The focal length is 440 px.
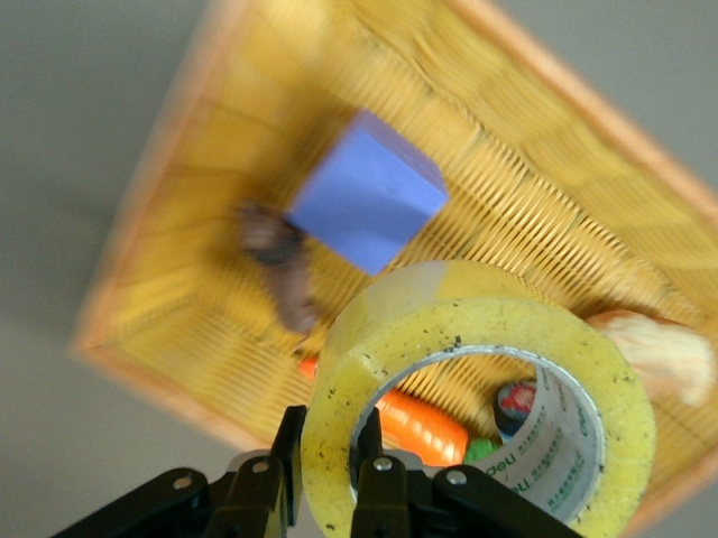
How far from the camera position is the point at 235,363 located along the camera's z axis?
0.971ft

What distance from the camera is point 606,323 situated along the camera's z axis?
0.27 metres

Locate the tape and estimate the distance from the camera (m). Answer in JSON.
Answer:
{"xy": [481, 392], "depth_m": 0.321}

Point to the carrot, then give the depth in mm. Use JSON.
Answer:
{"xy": [420, 427], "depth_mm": 309}

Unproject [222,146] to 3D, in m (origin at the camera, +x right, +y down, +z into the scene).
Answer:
(-0.075, -0.067, 0.232)

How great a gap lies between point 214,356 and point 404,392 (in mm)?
138

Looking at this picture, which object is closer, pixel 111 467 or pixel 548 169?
pixel 548 169

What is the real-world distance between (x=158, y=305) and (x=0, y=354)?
0.15 meters

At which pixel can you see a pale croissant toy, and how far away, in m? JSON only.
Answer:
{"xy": [662, 348], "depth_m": 0.253}

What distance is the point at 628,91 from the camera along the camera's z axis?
245 mm

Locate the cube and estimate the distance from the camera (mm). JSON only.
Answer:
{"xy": [366, 202], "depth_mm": 204}

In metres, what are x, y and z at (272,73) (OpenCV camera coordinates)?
(-0.047, -0.104, 0.227)

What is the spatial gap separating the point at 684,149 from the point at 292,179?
0.24 meters

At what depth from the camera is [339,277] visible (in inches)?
11.29

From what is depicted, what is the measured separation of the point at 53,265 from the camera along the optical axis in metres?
0.29

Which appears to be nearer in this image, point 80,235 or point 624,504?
point 624,504

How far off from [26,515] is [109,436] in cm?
12.7

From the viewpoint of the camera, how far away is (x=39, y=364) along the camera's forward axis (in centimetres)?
32.4

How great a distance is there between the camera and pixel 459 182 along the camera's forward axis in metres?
0.26

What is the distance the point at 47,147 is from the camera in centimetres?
26.6

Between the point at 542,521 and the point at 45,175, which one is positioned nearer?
the point at 542,521
